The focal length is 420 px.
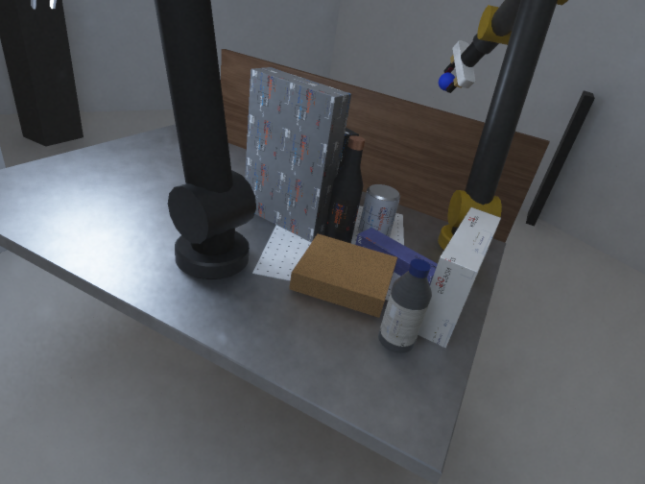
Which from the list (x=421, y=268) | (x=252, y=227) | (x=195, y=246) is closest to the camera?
(x=421, y=268)

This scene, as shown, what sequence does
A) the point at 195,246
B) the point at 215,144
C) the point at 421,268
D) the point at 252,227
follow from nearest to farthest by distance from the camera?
1. the point at 421,268
2. the point at 215,144
3. the point at 195,246
4. the point at 252,227

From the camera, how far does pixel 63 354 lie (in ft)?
4.975

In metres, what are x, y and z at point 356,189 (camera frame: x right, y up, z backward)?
(0.067, 0.102, -0.824)

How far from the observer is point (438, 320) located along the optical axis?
0.673 metres

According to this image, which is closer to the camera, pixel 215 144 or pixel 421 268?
pixel 421 268

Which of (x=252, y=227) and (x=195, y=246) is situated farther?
(x=252, y=227)

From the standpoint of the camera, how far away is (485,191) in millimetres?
874

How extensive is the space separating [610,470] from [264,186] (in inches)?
59.69

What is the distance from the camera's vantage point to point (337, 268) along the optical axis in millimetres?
764

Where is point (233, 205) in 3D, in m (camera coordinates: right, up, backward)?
(-0.148, 0.060, -0.715)

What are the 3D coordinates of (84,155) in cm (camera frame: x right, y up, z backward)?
(-59.3, 21.7, -109.1)

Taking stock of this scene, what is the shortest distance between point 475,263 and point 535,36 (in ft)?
1.501

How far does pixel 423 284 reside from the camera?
24.06 inches

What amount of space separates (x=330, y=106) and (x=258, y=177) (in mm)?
246

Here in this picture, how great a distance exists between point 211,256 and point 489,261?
0.604 meters

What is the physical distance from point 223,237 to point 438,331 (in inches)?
15.60

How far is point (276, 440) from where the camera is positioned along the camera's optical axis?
1.349m

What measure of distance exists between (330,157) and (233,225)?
226mm

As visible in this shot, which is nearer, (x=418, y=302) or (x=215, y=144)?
(x=418, y=302)

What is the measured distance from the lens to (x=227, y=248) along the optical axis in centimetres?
76.3

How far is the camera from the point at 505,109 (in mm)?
810

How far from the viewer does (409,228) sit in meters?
1.020
